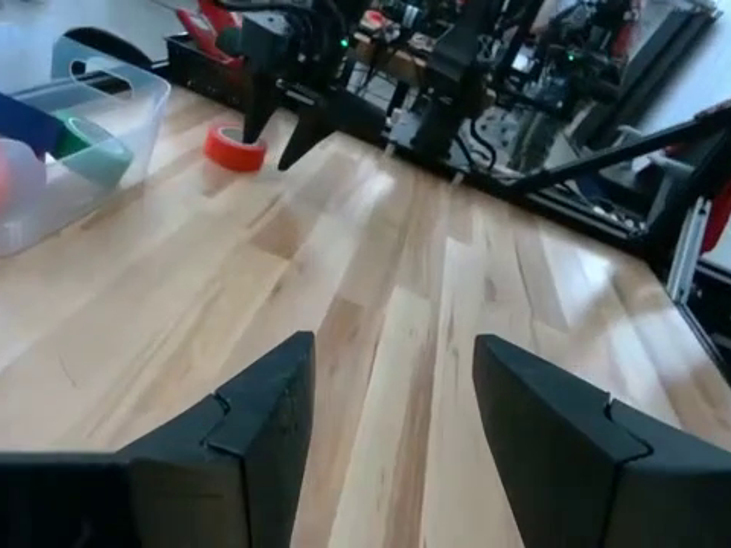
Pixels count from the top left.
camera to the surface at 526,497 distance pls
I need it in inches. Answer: Roughly 3.3 inches.
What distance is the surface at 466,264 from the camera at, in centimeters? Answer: Roughly 47.7 centimeters.
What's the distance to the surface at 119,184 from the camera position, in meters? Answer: Roughly 0.374 meters.
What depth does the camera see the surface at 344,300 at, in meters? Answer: Roughly 0.362 meters.
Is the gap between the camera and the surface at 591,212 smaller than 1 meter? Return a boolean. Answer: True
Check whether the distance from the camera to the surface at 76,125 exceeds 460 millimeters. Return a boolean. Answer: False
